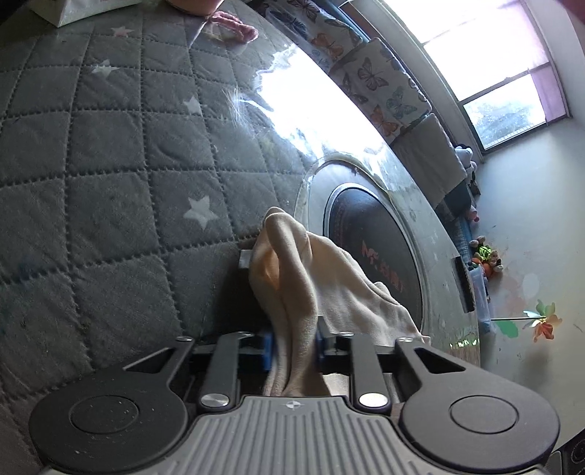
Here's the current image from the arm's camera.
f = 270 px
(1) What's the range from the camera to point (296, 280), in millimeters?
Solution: The depth is 138 millimeters.
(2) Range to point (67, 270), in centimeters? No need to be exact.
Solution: 10 centimeters.
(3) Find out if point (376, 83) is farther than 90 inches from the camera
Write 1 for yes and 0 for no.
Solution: 0
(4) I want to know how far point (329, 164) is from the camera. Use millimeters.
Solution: About 314 millimeters.
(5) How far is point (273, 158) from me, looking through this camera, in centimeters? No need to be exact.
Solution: It's 24 centimeters away.
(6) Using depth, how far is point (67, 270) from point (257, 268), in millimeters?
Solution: 103 millimeters or so.
